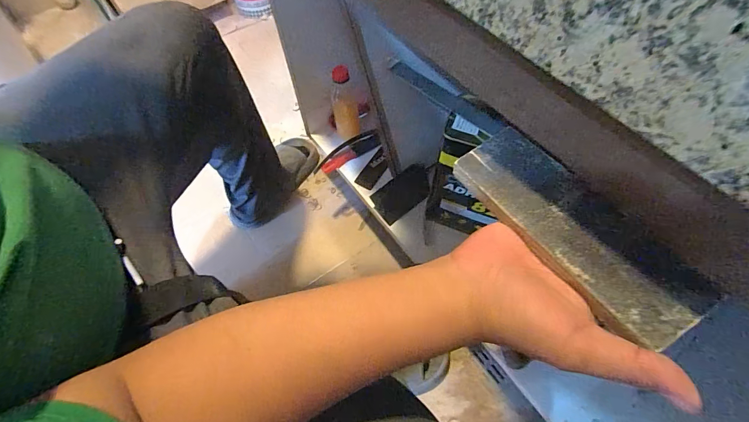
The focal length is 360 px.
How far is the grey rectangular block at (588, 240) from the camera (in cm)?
24.8
